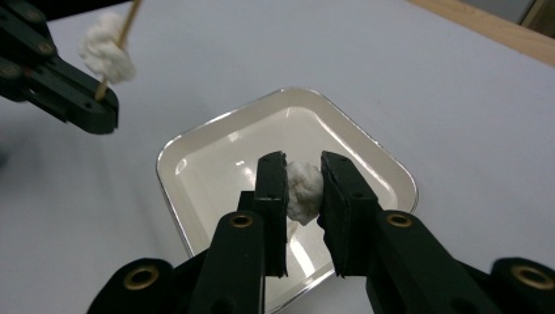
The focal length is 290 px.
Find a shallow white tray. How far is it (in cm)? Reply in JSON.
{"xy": [292, 122], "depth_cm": 25.3}
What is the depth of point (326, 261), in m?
0.176
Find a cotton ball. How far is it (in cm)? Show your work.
Location: (305, 179)
Edge pixels: (304, 162), (304, 224)
Size in pixels = 224 - 162 = 62 px
Real size: about 2.1 cm
Distance from the camera = focal length * real size / size in pixels = 290 * 2.1 / 62 = 9.8 cm
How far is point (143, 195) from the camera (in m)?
0.217
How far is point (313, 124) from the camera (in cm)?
24.9
